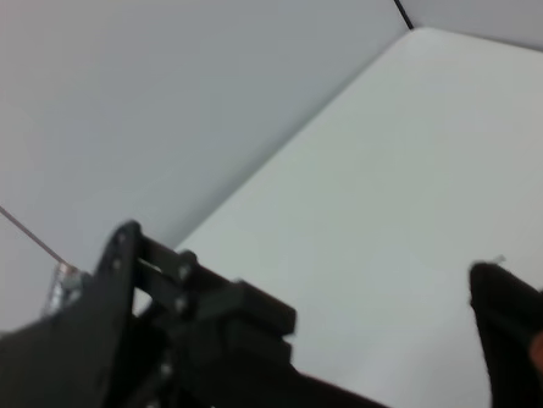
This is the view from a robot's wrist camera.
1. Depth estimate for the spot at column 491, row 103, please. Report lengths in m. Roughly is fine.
0.58
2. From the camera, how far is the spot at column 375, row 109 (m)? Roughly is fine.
0.67
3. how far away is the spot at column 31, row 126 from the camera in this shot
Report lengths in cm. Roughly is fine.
62
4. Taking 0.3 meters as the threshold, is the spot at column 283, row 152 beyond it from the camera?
yes
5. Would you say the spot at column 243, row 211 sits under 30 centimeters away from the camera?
no
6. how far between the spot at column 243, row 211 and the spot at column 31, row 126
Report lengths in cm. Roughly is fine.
20
